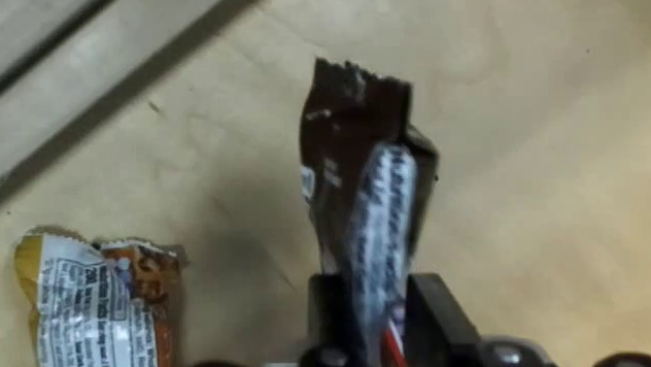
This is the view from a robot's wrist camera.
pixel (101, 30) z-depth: 4.9 inches
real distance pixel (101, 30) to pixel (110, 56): 0.2 inches
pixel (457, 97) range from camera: 9.4 inches
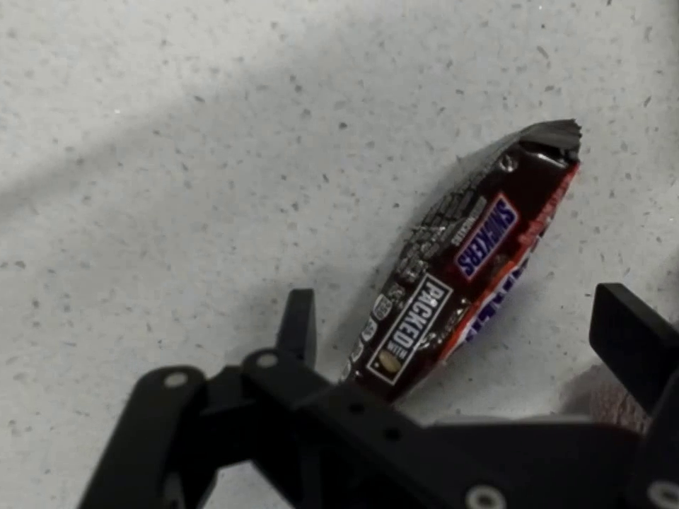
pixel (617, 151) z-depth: 6.7 inches
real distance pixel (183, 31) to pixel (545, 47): 4.2 inches
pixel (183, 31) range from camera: 5.7 inches
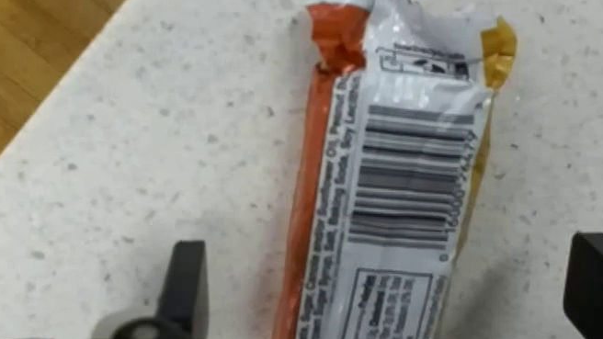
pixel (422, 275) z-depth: 6.1 inches
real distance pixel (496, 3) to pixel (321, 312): 3.4 inches
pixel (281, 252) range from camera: 7.1 inches
